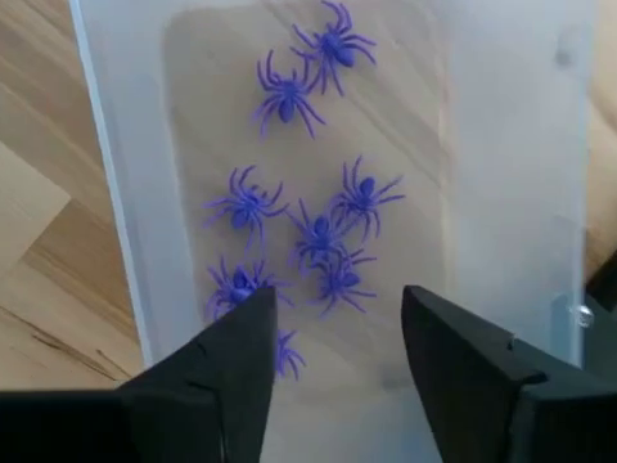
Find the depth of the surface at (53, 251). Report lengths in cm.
16.1
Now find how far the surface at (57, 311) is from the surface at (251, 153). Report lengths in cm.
10.1
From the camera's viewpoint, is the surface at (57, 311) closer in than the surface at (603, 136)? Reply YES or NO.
YES
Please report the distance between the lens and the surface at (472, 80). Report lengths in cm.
17.6
